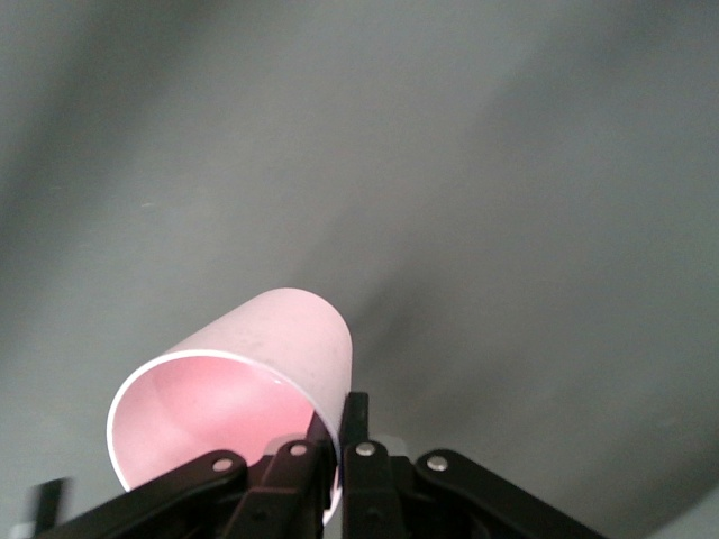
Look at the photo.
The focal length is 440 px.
Along the viewing direction, how far away is the spot at pixel (674, 258) (inches)?

22 inches.

Range to the spot at pixel (624, 400) (inches)?

25 inches.

depth of the spot at pixel (545, 484)
(Unit: inches)

27 inches.

